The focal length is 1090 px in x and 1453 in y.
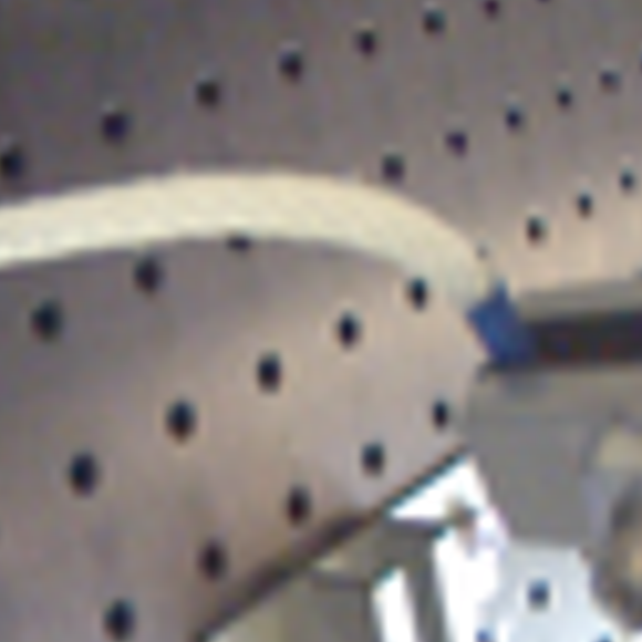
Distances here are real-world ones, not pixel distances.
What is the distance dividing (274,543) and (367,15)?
99 millimetres

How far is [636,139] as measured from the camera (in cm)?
33.2

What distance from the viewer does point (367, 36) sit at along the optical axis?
0.268 m

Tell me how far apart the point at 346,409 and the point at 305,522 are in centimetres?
2.3

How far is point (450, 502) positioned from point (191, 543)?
7.4 centimetres

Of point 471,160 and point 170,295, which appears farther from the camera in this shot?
point 471,160

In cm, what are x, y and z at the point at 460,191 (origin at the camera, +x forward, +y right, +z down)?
(28.1, 3.6, -2.5)

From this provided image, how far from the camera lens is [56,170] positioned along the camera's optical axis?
0.691 ft

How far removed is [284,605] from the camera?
23.6cm

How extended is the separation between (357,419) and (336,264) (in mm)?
28

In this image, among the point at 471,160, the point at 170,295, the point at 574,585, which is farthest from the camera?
the point at 574,585

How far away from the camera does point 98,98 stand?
0.712ft

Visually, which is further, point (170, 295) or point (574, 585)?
point (574, 585)

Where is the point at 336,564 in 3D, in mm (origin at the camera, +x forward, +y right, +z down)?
(245, 4, 41)

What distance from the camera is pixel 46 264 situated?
20.9 centimetres

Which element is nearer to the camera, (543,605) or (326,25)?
(326,25)

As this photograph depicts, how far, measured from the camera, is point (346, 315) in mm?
257

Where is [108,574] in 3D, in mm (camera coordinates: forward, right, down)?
(214, -43, 38)

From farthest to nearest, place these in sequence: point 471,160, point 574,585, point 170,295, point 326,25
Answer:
point 574,585, point 471,160, point 326,25, point 170,295

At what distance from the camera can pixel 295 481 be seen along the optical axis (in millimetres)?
243

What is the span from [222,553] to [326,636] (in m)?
0.027

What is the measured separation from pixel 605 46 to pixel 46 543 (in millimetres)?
208

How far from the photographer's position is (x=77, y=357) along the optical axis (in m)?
0.212
